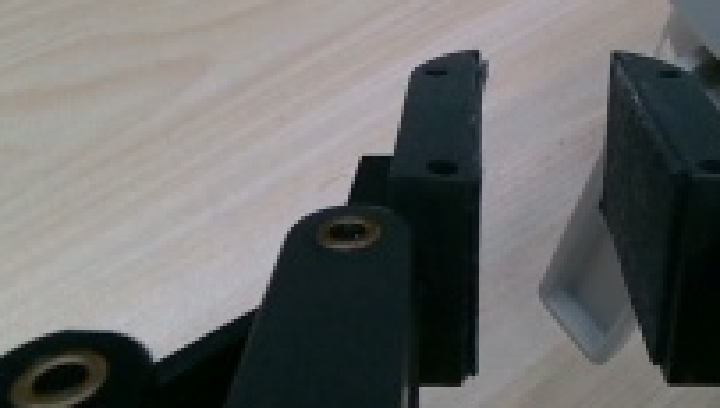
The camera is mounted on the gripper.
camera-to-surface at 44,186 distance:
22.1 centimetres.
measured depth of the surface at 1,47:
24.8 centimetres.
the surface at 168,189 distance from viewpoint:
22.0 centimetres.
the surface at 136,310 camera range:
20.2 centimetres.
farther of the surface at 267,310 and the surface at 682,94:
The surface at 682,94.
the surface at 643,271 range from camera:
9.0 centimetres.
